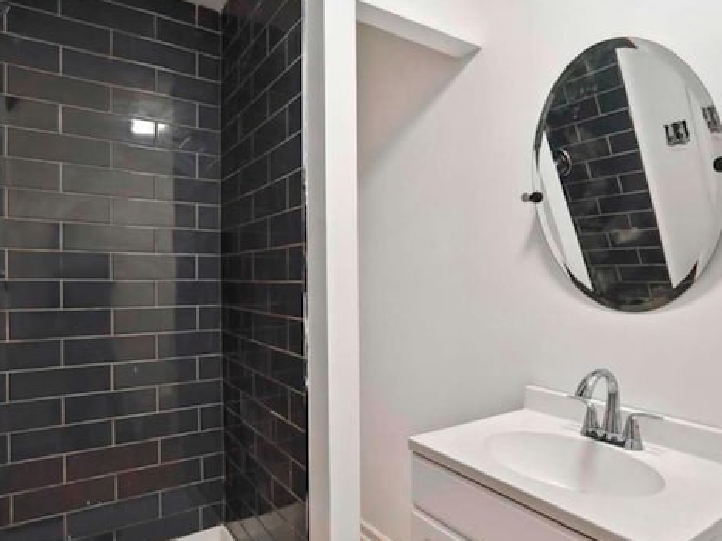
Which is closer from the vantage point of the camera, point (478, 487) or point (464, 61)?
point (478, 487)

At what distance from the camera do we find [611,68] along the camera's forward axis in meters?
1.28

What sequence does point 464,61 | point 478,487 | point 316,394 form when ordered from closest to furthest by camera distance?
point 478,487, point 316,394, point 464,61

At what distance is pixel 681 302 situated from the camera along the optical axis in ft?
3.78

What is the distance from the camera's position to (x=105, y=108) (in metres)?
2.11

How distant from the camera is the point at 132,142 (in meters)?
2.16

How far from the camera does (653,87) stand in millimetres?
1191

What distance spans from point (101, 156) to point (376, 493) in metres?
1.90

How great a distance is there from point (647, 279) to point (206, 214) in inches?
72.5

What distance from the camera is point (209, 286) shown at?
2.31 meters

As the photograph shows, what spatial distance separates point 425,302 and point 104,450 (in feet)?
4.87

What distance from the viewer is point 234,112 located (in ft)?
7.10

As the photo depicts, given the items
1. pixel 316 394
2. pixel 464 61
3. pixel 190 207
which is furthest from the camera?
pixel 190 207

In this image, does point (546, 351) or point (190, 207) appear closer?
point (546, 351)

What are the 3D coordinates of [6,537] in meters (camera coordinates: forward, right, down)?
(1.93, -1.35, 1.02)

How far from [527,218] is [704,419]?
734 millimetres

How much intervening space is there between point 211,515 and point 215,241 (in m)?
1.27

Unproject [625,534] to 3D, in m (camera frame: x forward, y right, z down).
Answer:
(0.78, 0.44, 0.44)

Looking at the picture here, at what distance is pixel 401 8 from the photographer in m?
1.57

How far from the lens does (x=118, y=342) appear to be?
2128mm

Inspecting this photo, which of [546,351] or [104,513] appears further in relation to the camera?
[104,513]

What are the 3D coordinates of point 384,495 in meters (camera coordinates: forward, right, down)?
(2.16, 0.11, 1.01)

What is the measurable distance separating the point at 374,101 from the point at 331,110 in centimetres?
93
